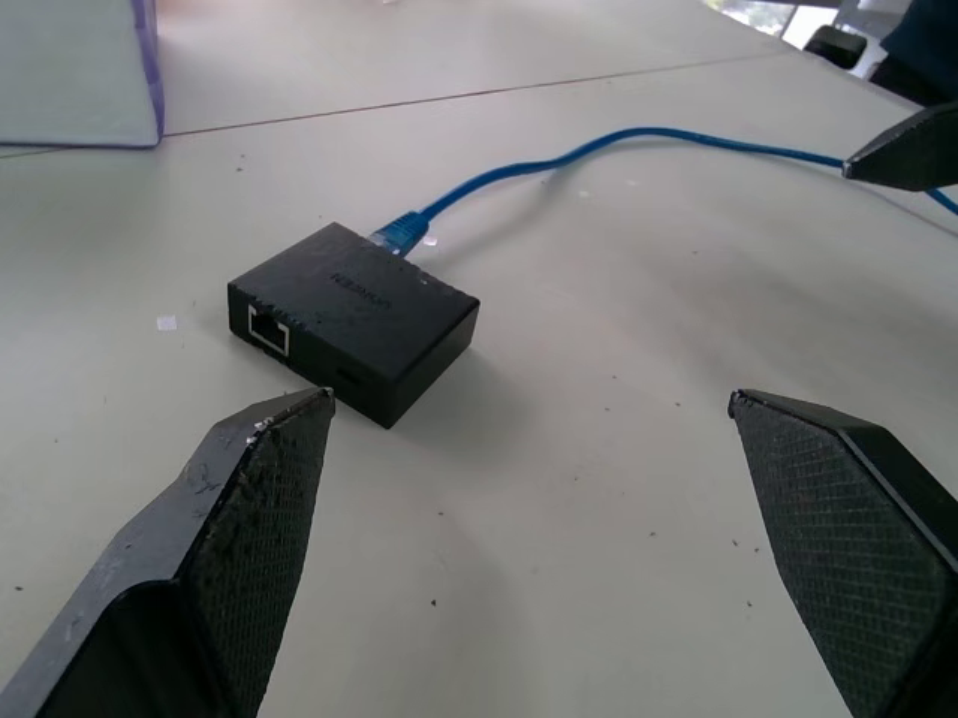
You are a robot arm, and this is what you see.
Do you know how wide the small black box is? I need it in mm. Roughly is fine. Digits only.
58
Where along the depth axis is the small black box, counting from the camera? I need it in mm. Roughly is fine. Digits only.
160
